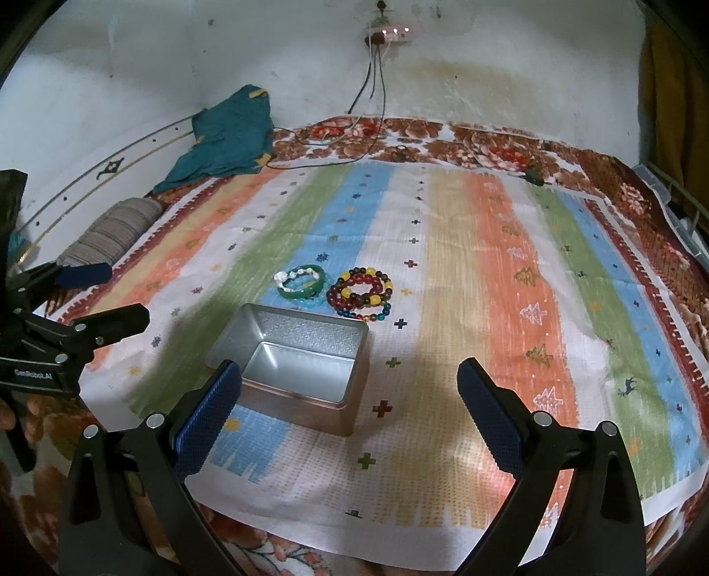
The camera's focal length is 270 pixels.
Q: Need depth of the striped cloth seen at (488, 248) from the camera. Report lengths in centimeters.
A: 42.3
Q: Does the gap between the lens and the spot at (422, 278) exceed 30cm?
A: Yes.
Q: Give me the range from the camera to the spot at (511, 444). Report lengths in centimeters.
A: 6.2
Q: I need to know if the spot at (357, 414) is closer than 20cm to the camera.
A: No.
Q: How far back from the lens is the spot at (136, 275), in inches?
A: 17.9
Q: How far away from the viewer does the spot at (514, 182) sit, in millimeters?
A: 629
